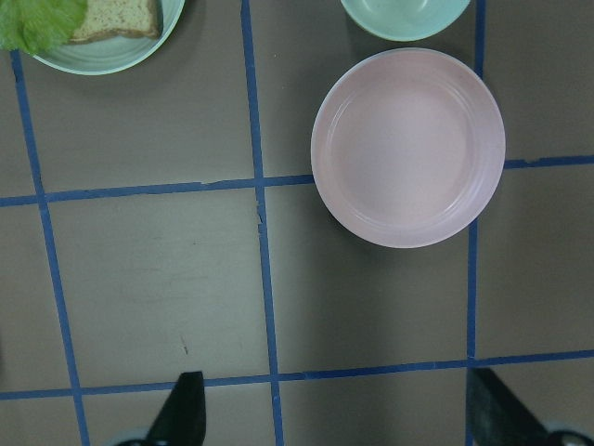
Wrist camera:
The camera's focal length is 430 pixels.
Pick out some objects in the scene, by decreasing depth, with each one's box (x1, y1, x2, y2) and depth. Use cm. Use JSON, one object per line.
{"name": "pink plate", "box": [311, 48, 505, 248], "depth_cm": 46.9}
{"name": "light green plate", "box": [34, 0, 185, 75], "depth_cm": 44.0}
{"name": "green lettuce leaf", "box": [0, 0, 87, 55], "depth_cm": 41.0}

